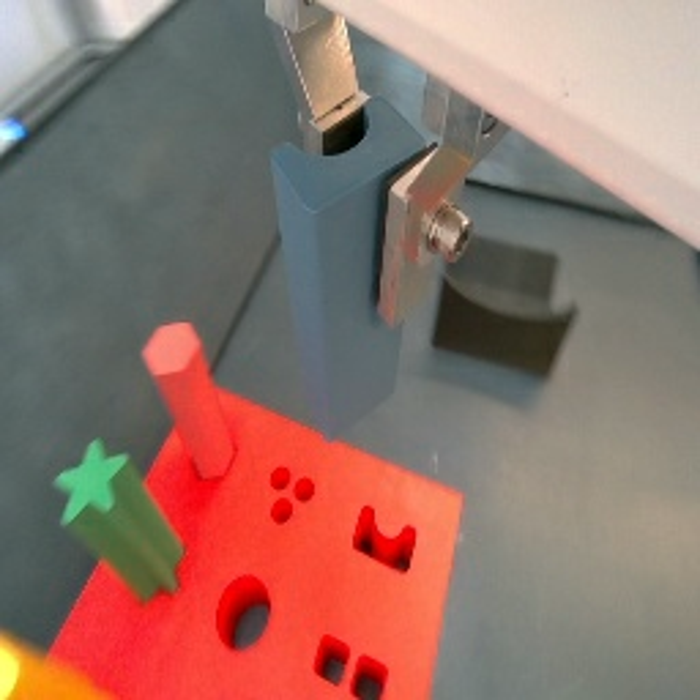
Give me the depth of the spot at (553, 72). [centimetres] 6.4
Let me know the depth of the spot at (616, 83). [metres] 0.059
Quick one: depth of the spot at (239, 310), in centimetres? 47.2
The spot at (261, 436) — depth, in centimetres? 34.6
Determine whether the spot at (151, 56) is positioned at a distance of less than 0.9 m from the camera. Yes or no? Yes.
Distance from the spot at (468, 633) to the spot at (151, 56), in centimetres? 51.0
